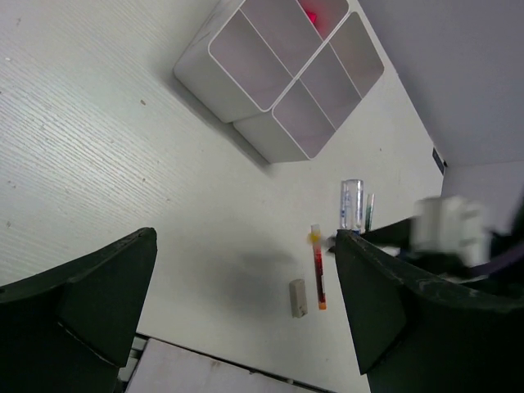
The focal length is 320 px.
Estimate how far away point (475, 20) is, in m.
0.634
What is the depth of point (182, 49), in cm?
36.5
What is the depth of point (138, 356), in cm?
32.0
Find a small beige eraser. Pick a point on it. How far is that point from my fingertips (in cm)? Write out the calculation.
Where the fingertips would meet: pixel (244, 235), depth ~ 14.9 cm
Small beige eraser: pixel (297, 286), depth ~ 47.6 cm
Forward = object depth - fingertip depth = 47.6 - 14.9 = 32.7 cm
Right of the fingertips ~ 6.7 cm
Down from the fingertips ~ 11.1 cm
Straight-line distance = sqrt(forward**2 + right**2 + down**2) = sqrt(32.7**2 + 6.7**2 + 11.1**2) = 35.2 cm
